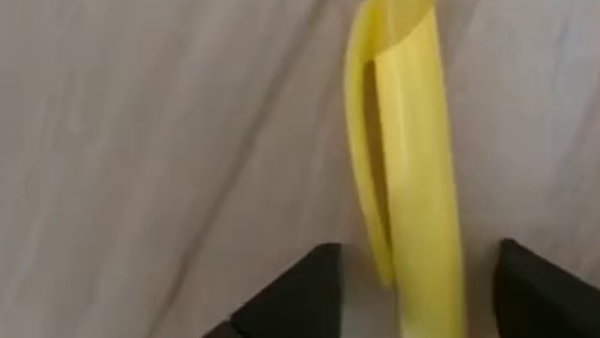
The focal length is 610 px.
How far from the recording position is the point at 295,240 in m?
0.110

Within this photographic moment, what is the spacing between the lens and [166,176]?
4.42 inches

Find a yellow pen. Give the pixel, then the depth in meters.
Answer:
[408, 161], 0.091 meters

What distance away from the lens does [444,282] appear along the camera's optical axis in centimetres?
9.3

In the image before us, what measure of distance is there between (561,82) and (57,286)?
0.098 meters

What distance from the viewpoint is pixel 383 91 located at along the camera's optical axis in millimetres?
92

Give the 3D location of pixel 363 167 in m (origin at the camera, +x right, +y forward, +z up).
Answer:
(0.010, 0.099, 0.000)

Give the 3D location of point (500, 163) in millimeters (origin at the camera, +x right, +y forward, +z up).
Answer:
(35, 104, 1)

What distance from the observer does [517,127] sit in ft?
0.339

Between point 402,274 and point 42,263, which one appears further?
point 42,263

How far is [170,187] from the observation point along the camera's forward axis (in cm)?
11.3

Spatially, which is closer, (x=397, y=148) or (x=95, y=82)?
(x=397, y=148)

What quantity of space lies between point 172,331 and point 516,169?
0.228ft

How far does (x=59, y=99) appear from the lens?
11.3cm

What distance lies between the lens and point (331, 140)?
0.107m

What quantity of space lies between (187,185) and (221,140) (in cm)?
1.0

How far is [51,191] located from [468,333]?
0.259ft
